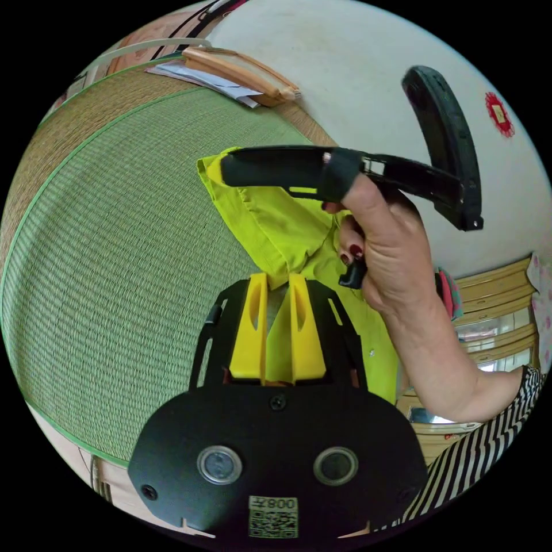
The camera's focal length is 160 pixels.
depth gap pixel 238,326 vs pixel 309,374:
2 centimetres.
range pixel 198,150 to pixel 309,374:
24 centimetres.
measured depth of pixel 156,187:
11 centimetres.
pixel 370,357 depth estimate:
28 centimetres.
camera-to-pixel 375,336 distance:
32 centimetres.
